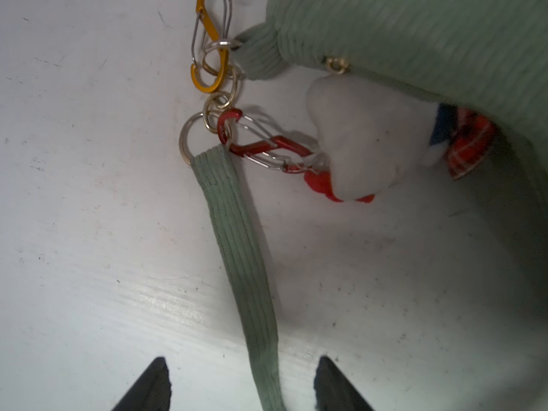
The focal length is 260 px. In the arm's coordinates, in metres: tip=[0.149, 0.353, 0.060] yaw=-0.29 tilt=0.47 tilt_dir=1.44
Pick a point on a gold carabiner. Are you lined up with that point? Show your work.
Gold carabiner: pixel (203, 16)
Spot straight below the gripper: (248, 324)
Error right in the picture ~ -0.025 m
Error up in the picture ~ 0.151 m
Picture right, in the arm's axes = (cos(yaw), sin(yaw)) = (cos(-0.29), sin(-0.29)) = (0.958, -0.286)
Picture up, in the arm's axes = (-sin(yaw), cos(yaw)) = (0.286, 0.958)
Move = error right * picture right + error up * picture up = -0.025 * (0.958, -0.286) + 0.151 * (0.286, 0.958) = (0.019, 0.152) m
Target = tip + move = (0.149, 0.353) + (0.019, 0.152) = (0.168, 0.505) m
Distance to move = sqrt(0.019**2 + 0.152**2) = 0.153 m
Lined up (within 0.02 m)? 0.153 >= 0.02, so no
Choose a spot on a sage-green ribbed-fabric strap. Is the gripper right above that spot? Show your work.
Sage-green ribbed-fabric strap: pixel (213, 168)
Spot straight below the gripper: (248, 324)
Error right in the picture ~ -0.019 m
Error up in the picture ~ 0.079 m
Picture right, in the arm's axes = (cos(yaw), sin(yaw)) = (cos(-0.29), sin(-0.29)) = (0.958, -0.286)
Picture up, in the arm's axes = (-sin(yaw), cos(yaw)) = (0.286, 0.958)
Move = error right * picture right + error up * picture up = -0.019 * (0.958, -0.286) + 0.079 * (0.286, 0.958) = (0.004, 0.081) m
Target = tip + move = (0.149, 0.353) + (0.004, 0.081) = (0.153, 0.434) m
Distance to move = sqrt(0.004**2 + 0.081**2) = 0.081 m
Lined up (within 0.02 m)? 0.081 >= 0.02, so no
